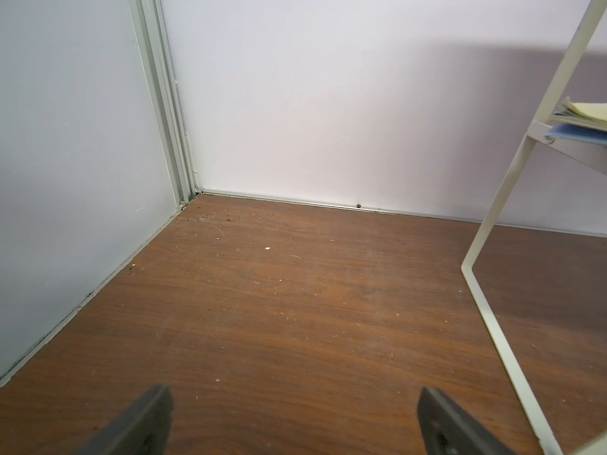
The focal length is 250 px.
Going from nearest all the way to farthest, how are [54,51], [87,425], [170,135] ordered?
[87,425] → [54,51] → [170,135]

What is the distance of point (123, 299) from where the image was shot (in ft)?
0.910

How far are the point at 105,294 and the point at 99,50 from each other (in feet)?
0.902

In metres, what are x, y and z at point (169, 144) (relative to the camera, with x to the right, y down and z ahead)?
(-0.231, -0.134, 0.426)

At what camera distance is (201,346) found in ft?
0.779

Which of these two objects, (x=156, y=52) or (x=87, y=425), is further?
(x=156, y=52)

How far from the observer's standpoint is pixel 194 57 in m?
0.392

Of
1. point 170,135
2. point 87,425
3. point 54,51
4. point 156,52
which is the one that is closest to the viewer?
point 87,425

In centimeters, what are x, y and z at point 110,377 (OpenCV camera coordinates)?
(-16.5, 12.0, 20.8)

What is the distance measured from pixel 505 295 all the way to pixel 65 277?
515mm

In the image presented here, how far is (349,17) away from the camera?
35.2cm

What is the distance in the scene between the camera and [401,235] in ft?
1.365

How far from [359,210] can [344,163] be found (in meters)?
0.086

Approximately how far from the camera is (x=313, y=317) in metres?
0.275

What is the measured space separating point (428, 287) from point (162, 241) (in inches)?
14.53

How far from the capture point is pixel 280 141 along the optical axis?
45.0 centimetres

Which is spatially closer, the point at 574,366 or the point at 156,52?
the point at 574,366

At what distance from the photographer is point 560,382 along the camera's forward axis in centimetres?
23.8

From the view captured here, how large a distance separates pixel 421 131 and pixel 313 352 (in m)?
0.357

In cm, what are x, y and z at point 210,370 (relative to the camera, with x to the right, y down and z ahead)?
(-8.3, 11.8, 22.1)

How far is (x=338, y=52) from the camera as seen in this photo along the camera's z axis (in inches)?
14.71

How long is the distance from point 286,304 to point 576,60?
1.079 feet

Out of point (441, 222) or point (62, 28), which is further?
point (441, 222)
